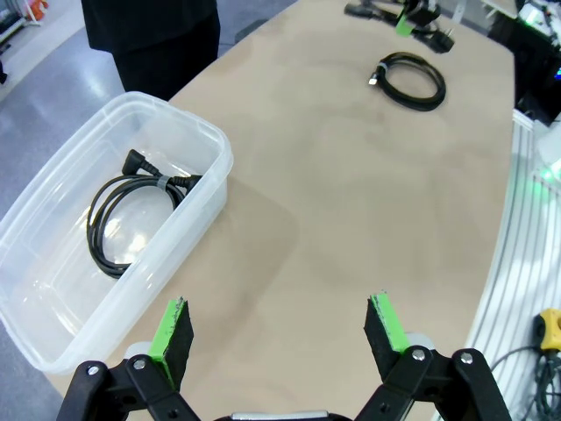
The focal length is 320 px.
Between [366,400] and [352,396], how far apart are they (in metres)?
0.018

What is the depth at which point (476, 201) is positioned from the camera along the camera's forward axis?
434mm

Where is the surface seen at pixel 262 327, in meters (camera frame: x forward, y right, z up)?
(0.358, -0.021, -0.131)

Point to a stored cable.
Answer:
(131,215)

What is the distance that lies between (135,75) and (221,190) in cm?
44.0

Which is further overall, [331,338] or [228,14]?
[228,14]

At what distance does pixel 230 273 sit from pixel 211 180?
126mm

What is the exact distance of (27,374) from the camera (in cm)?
105.4

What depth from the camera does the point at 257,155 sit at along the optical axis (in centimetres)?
46.9

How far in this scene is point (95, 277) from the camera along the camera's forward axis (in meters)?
0.374

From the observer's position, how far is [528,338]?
464 mm

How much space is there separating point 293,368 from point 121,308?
20.0 centimetres

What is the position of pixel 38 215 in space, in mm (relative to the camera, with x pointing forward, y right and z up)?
(338, -324, 1)

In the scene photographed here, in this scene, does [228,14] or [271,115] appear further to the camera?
[228,14]

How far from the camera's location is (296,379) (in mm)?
330

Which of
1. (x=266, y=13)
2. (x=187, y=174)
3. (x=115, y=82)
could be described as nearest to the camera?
(x=187, y=174)

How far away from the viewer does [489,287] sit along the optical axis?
20.32 inches

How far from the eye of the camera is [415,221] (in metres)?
0.419
